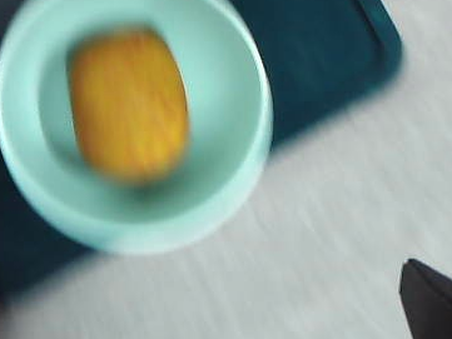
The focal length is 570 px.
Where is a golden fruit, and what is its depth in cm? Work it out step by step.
Pixel: (128, 104)
Edge pixels: (118, 27), (141, 183)
Apparent span = √((141 − 118)² + (183 − 27)²) = 158 px
True span ≈ 7.8 cm
Distance from the camera = focal length × true span ÷ apparent span = 570 × 7.8 ÷ 158 = 28.1 cm
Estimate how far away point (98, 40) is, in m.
0.278
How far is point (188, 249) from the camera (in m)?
0.311
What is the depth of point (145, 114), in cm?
26.5
